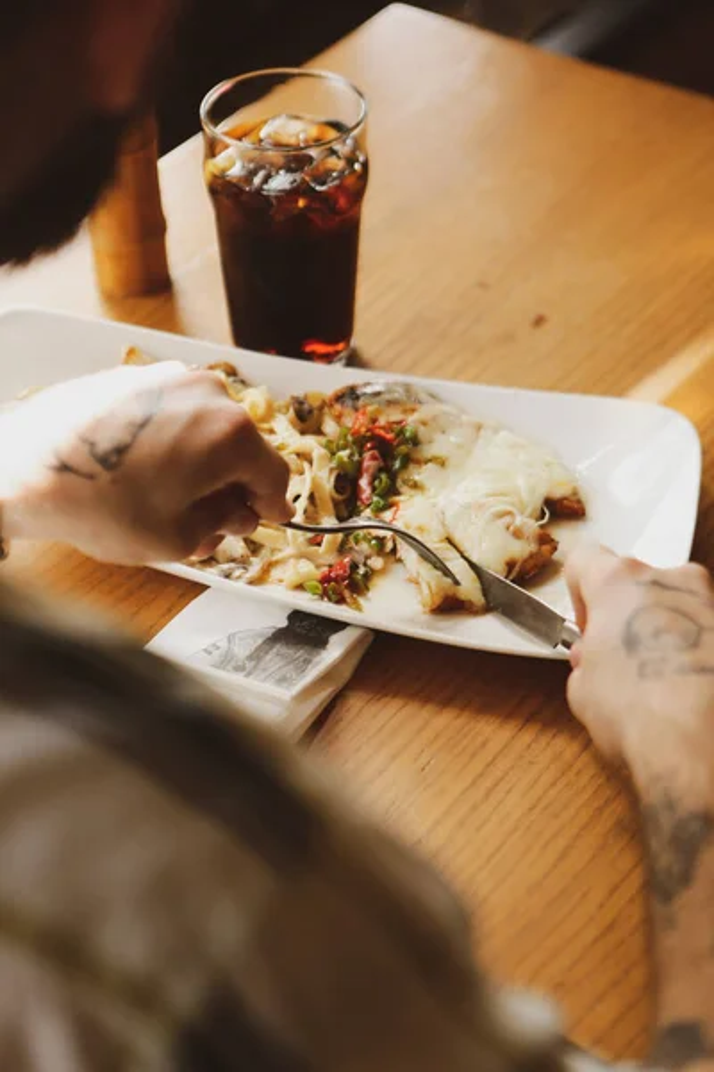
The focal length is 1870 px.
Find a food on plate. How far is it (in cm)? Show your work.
Location: (397, 486)
Edges: (125, 358), (582, 511)
Size in pixels = √((582 − 125)² + (511 − 358)²) = 482 px
True size ≈ 23.7 cm
Distance from the camera = focal length × true size ÷ size in pixels = 1870 × 23.7 ÷ 482 = 91.9 cm
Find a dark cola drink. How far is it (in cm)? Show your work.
Location: (290, 231)
Edges: (279, 115), (298, 356)
Size in pixels = √((298 − 279)² + (356 − 115)²) = 242 px
True size ≈ 12.5 cm
Distance from the camera = focal length × true size ÷ size in pixels = 1870 × 12.5 ÷ 242 = 96.6 cm
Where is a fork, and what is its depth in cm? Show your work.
Location: (379, 527)
Edges: (286, 522), (457, 577)
Size in pixels = √((457 − 286)² + (577 − 522)²) = 180 px
True size ≈ 8.4 cm
Distance from the camera = focal length × true size ÷ size in pixels = 1870 × 8.4 ÷ 180 = 87.3 cm
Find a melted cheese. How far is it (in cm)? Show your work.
Location: (477, 497)
Edges: (461, 601), (489, 424)
Size in pixels = √((489 − 461)² + (601 − 424)²) = 179 px
True size ≈ 8.7 cm
Distance from the camera = focal length × true size ÷ size in pixels = 1870 × 8.7 ÷ 179 = 90.9 cm
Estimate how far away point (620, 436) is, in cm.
93.4
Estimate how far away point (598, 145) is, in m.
1.173
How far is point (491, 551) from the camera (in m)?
0.870
